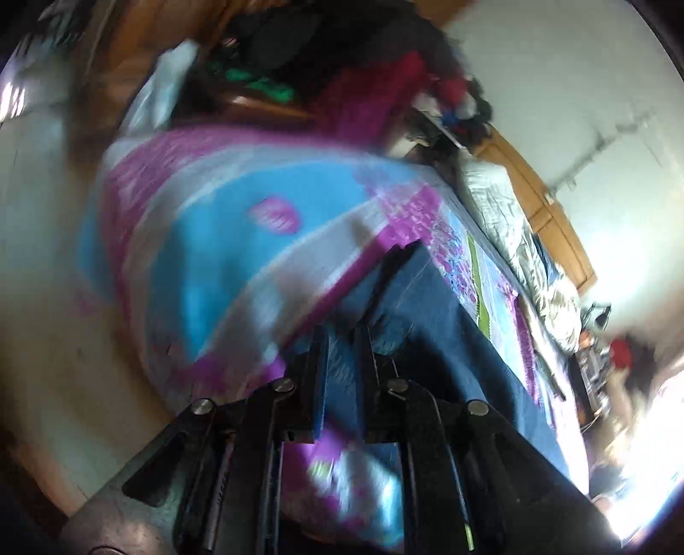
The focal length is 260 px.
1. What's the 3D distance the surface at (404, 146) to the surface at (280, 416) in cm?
147.2
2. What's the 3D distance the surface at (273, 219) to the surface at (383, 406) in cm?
19.8
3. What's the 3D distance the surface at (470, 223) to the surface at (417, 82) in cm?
71.2
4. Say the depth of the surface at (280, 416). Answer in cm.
6.8
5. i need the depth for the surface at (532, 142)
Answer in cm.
142.6
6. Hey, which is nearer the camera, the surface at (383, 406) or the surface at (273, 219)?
surface at (383, 406)
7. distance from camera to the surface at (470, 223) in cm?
111.9
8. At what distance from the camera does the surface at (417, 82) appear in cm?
93.3
